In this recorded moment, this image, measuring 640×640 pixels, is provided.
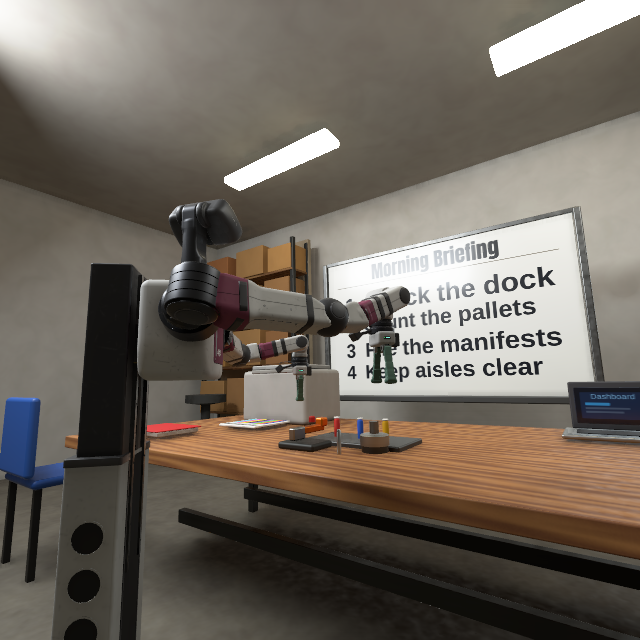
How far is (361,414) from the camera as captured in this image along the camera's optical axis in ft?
16.09

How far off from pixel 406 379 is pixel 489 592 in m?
1.79

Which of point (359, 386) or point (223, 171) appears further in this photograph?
point (223, 171)

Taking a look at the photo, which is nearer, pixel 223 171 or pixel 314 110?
pixel 314 110

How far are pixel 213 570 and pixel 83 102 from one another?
149.31 inches

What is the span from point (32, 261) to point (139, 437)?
499.7 centimetres

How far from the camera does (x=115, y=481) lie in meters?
0.72

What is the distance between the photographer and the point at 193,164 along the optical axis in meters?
4.26

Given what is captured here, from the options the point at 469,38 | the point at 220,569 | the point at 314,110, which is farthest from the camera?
the point at 314,110

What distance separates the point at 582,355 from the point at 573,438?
4.723 feet

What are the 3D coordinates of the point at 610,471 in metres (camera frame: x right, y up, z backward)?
(0.816, -0.425, -1.058)

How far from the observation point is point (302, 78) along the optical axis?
10.118 ft

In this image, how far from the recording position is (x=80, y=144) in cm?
386.2

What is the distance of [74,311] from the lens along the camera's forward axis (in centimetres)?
495.0

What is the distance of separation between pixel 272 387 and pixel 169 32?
8.466 feet

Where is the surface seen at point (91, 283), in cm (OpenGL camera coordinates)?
(-47.4, 7.6, -78.2)

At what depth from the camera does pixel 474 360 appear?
308.9cm

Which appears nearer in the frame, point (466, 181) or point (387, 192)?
point (466, 181)

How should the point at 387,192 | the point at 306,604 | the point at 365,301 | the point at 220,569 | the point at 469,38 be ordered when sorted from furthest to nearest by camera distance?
the point at 387,192 → the point at 469,38 → the point at 220,569 → the point at 306,604 → the point at 365,301

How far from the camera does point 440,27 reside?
2.66m

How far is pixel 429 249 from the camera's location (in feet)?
11.23

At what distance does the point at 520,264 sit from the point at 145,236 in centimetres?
527.4

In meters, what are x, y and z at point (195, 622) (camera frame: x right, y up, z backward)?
(-0.533, -1.294, -1.612)
